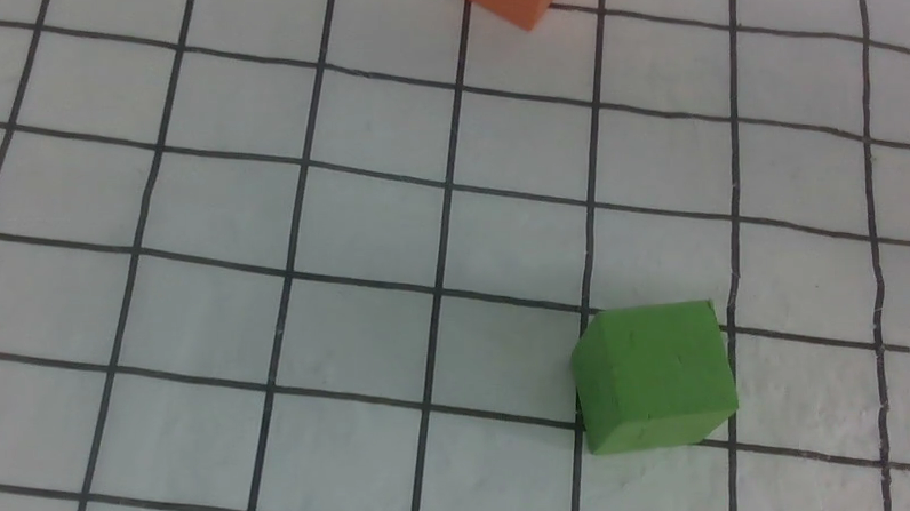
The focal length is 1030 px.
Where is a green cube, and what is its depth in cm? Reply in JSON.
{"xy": [652, 370], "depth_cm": 28.8}
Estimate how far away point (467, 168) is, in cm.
34.8
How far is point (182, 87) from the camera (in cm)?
35.0
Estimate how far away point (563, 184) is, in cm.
34.9
